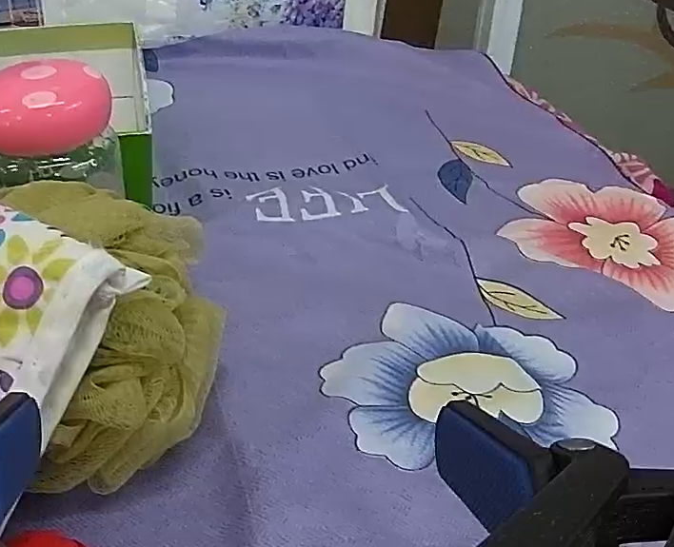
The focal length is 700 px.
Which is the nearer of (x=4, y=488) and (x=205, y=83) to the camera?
(x=4, y=488)

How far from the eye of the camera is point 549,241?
0.46 meters

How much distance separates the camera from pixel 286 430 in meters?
0.29

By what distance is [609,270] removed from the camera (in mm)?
435

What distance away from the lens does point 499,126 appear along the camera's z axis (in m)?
0.60

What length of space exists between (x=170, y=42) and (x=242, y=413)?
46.0 centimetres

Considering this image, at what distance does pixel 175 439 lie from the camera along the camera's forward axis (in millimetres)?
244

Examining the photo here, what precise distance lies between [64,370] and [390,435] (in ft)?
0.50

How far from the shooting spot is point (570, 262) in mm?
437

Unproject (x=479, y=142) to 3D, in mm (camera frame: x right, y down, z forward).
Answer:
(119, -107, 573)

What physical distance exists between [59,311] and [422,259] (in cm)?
27.2

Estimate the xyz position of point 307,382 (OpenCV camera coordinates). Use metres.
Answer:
(-0.013, 0.050, 0.322)

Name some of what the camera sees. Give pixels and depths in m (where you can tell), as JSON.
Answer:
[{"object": "green mesh pouf", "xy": [139, 342]}, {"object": "purple floral cloth", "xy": [340, 278], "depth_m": 0.398}]

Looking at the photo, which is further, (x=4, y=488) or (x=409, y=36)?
(x=409, y=36)

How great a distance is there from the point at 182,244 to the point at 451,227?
0.774 ft

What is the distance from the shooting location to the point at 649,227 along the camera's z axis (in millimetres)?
482

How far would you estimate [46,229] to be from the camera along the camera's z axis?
199 millimetres
